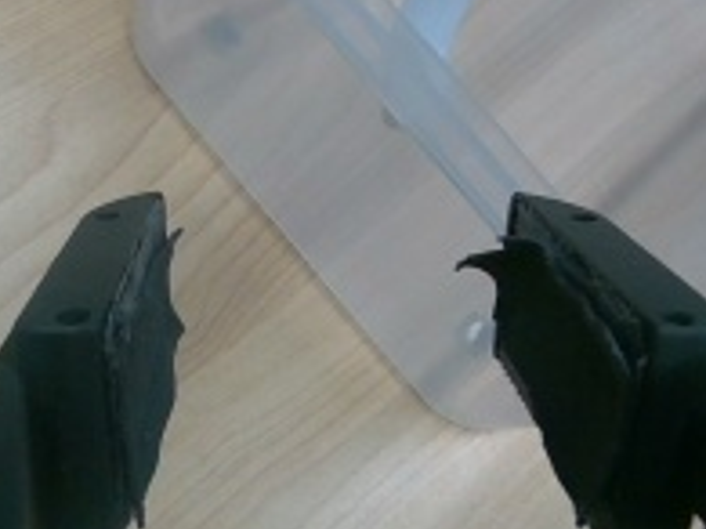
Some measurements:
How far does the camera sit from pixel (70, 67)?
22.3 cm.
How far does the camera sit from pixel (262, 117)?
19.8 cm.
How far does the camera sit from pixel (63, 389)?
7.7 cm.
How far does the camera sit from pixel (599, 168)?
27.5 cm.
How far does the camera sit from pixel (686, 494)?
8.6 cm.
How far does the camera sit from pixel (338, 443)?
22.0 cm.
